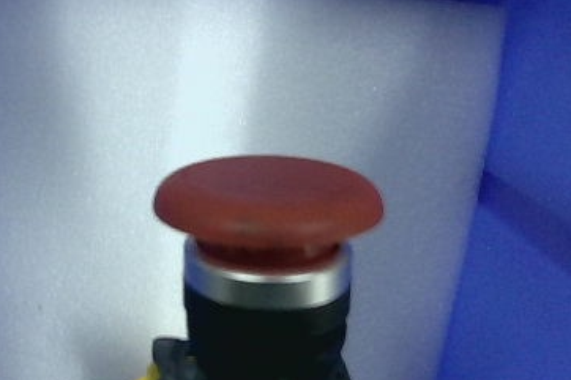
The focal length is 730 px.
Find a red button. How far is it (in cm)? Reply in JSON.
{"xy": [257, 213], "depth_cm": 12.8}
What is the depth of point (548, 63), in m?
0.21
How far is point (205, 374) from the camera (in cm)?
13.9
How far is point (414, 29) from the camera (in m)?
0.24
